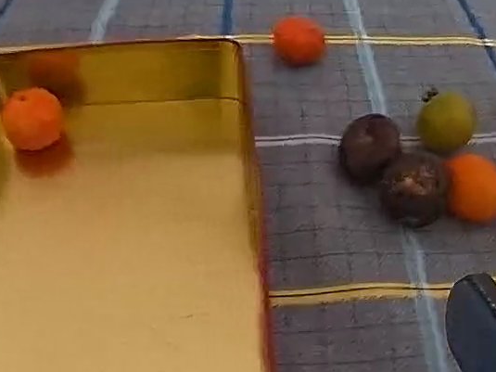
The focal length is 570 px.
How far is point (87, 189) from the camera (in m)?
0.328
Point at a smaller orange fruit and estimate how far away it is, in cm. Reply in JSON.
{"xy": [31, 117], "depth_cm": 33.5}
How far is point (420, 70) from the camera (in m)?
0.394
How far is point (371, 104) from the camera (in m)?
0.370
